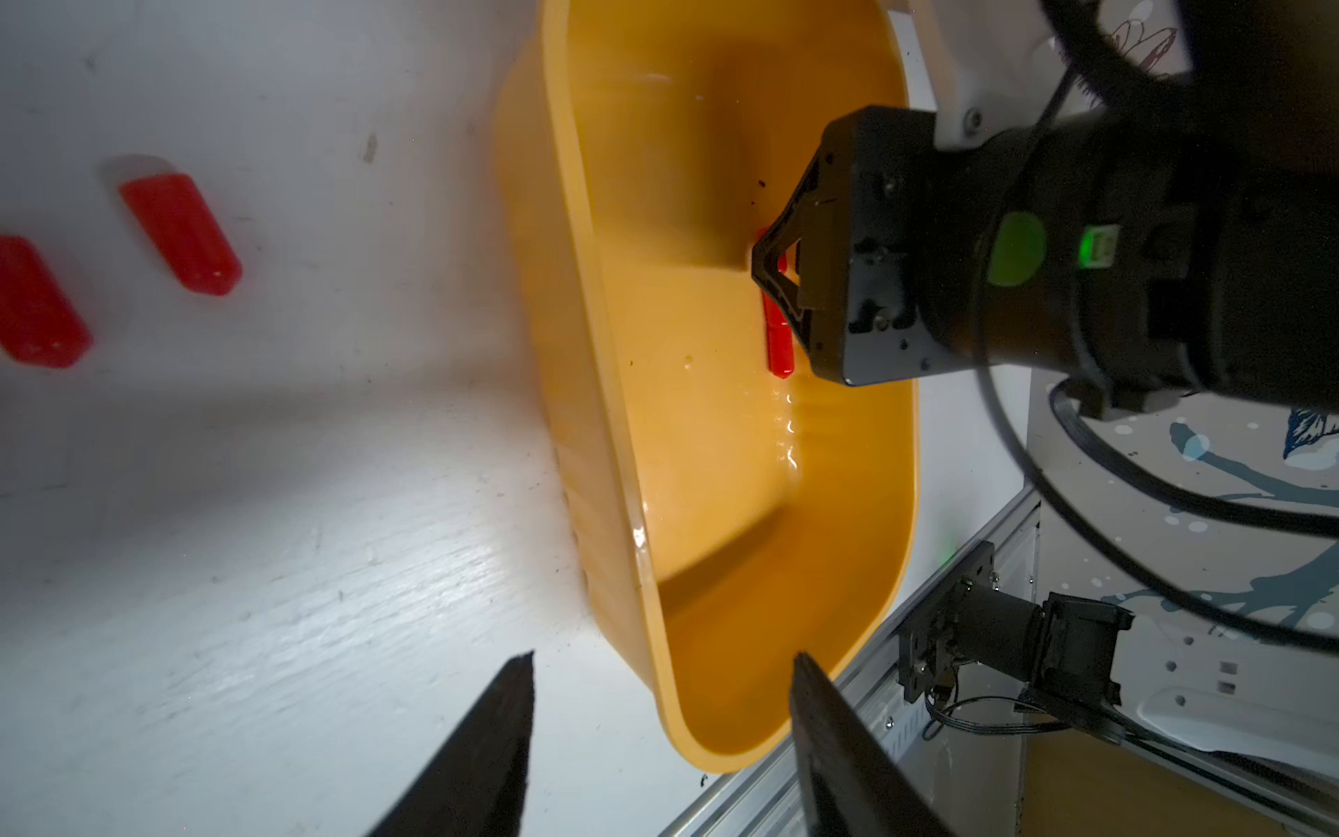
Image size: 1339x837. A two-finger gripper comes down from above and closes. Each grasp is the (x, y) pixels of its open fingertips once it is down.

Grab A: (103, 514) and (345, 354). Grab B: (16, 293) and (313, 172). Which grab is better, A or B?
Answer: B

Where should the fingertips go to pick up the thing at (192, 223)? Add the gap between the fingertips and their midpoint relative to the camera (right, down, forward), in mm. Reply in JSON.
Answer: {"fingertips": [[94, 269], [278, 216]], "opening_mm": 35, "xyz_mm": [-109, -37, 108]}

